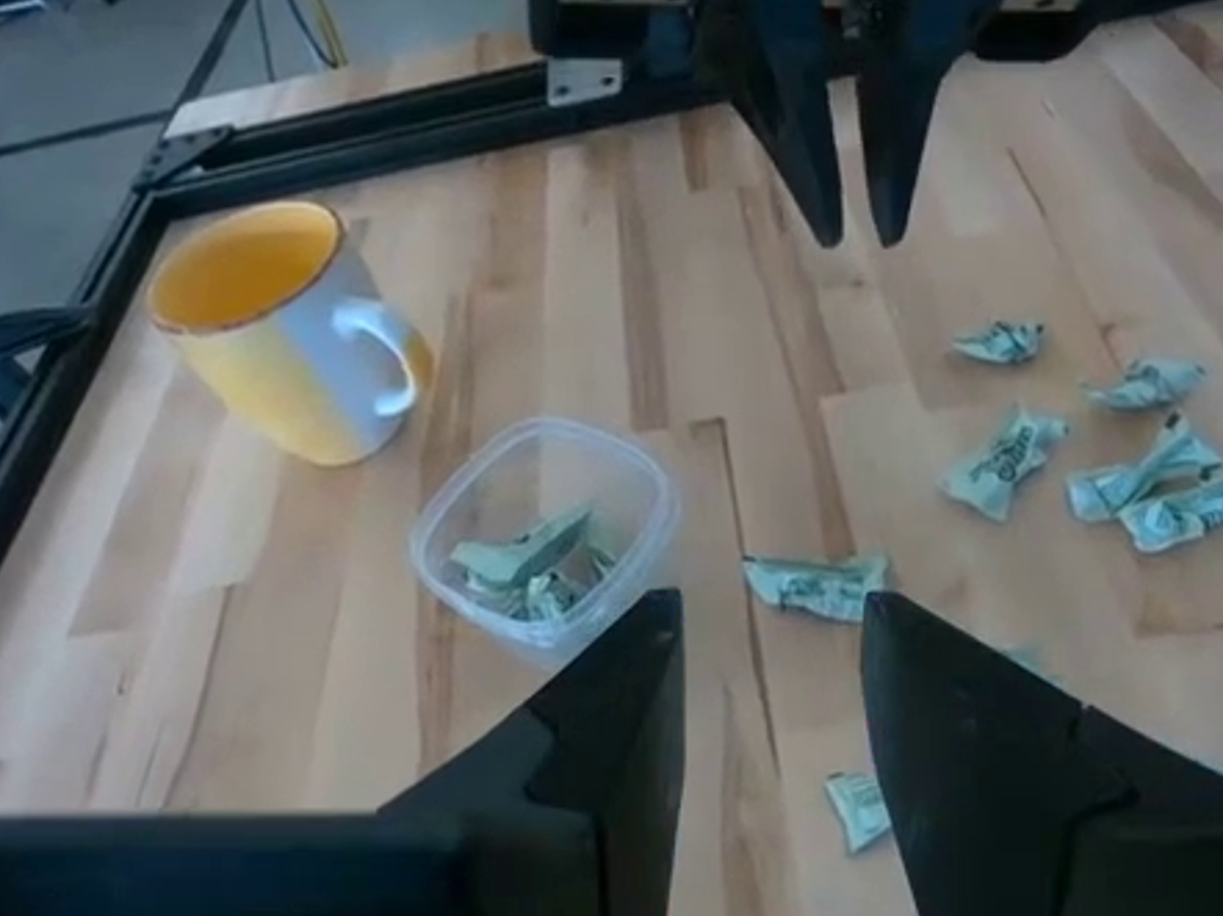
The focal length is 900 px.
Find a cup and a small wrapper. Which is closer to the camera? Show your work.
Cup: pixel (314, 363), depth ≈ 37.3 cm
Small wrapper: pixel (856, 795), depth ≈ 28.8 cm
Depths: 28.8 < 37.3
Closer: small wrapper
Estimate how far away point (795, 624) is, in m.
0.339
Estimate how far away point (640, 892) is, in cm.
7.4
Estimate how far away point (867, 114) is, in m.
0.280
